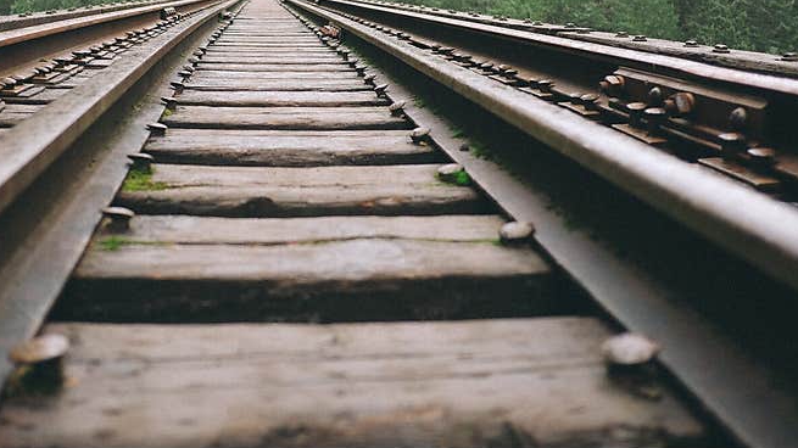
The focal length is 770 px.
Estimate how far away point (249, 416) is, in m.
0.646
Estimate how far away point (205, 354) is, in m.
0.660
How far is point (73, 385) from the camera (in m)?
0.652
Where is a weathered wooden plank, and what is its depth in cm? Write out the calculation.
Pixel: (341, 391)
Opposite edges: (0, 406), (663, 391)
Apparent size = sqrt((663 - 0)**2 + (406 - 391)**2) = 663 px
True size ~ 56.0 cm
Depth = focal length * true size / apparent size = 770 * 56.0 / 663 = 65.0 cm
